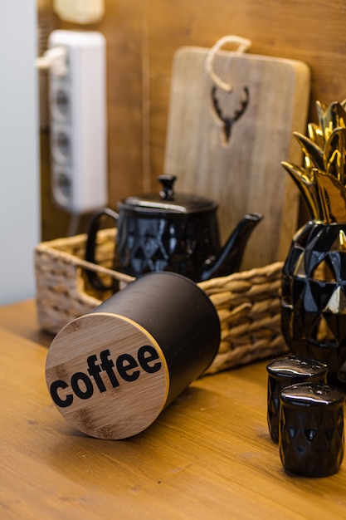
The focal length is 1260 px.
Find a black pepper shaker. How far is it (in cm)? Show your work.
Pixel: (287, 378)
Endpoints: (268, 427), (306, 358)
Size in the image = √((306 - 268)² + (427 - 358)²) = 79 px
Physical size ≈ 7.8 cm
Distance = focal length × physical size / size in the image = 1260 × 7.8 / 79 = 124.4 cm
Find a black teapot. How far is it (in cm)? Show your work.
Pixel: (170, 235)
Endpoints: (87, 233), (246, 238)
Size in the image = √((246 - 87)² + (238 - 233)²) = 159 px
Physical size ≈ 18.1 cm
Distance = focal length × physical size / size in the image = 1260 × 18.1 / 159 = 143.4 cm
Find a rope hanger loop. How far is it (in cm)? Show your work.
Pixel: (213, 52)
Endpoints: (212, 80), (236, 36)
Size in the image = √((236 - 212)² + (80 - 36)²) = 50 px
Physical size ≈ 6.2 cm
Distance = focal length × physical size / size in the image = 1260 × 6.2 / 50 = 156.2 cm
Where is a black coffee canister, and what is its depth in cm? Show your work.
Pixel: (132, 355)
Endpoints: (62, 413), (205, 295)
Size in the image = √((205 - 62)² + (413 - 295)²) = 185 px
Physical size ≈ 18.2 cm
Distance = focal length × physical size / size in the image = 1260 × 18.2 / 185 = 124.0 cm
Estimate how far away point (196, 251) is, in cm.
144.3
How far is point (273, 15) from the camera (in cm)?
152.9
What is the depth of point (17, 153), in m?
1.637
